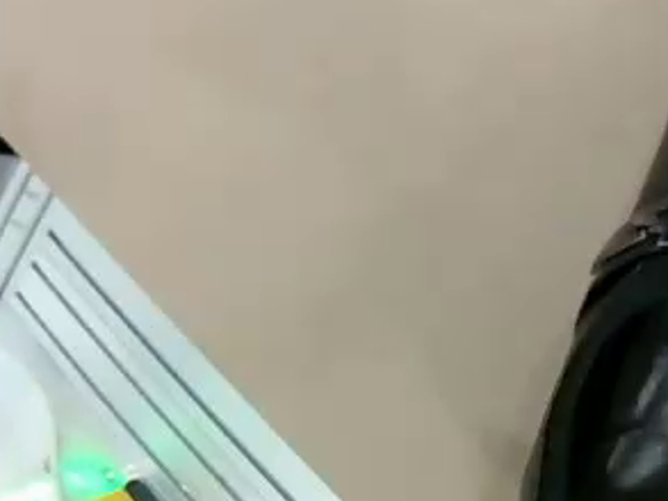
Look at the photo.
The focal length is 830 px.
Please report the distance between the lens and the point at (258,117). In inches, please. 13.9 in.
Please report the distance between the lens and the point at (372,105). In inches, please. 12.9 in.
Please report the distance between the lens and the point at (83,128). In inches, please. 15.8 in.
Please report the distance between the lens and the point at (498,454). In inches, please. 12.0 in.
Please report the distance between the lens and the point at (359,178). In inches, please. 13.1 in.
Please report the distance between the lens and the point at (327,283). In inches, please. 13.3 in.
